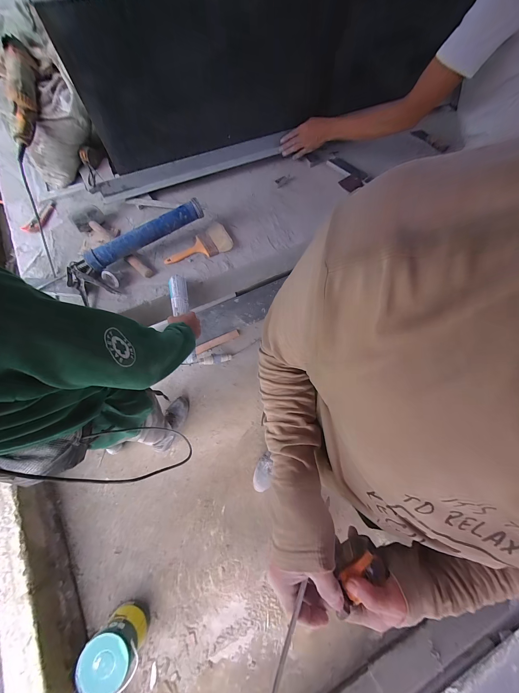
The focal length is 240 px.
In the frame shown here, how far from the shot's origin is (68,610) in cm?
99.5

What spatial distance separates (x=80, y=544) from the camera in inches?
44.25

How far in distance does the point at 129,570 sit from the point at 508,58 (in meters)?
2.19

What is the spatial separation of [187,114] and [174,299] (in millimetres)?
596

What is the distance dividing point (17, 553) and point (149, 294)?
44.95 inches

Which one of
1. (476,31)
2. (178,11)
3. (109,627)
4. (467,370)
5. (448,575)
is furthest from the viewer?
(109,627)

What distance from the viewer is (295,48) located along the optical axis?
68.6 centimetres

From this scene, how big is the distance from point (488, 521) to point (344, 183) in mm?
1082

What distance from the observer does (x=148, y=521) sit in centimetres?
116.5

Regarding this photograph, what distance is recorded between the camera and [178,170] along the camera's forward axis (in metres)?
0.83

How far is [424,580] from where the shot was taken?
0.28 metres

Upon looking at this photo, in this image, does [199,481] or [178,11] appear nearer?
[178,11]

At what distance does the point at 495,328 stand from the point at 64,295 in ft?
3.00

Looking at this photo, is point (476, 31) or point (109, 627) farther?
point (109, 627)

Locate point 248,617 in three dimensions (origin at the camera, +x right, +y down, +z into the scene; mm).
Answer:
(-49, 1213, 1071)

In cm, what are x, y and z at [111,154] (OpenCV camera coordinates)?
(-43.6, -56.5, 73.0)

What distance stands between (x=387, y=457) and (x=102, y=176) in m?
1.17

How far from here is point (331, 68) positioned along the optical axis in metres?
0.77

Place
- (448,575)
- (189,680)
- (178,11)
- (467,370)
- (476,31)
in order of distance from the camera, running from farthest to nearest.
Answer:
1. (189,680)
2. (476,31)
3. (178,11)
4. (448,575)
5. (467,370)

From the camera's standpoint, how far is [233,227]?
2.635 ft

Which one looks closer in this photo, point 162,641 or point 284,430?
point 284,430

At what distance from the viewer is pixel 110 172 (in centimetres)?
88.0

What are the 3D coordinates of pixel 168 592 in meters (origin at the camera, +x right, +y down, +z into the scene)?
(-0.413, 1.116, 1.088)
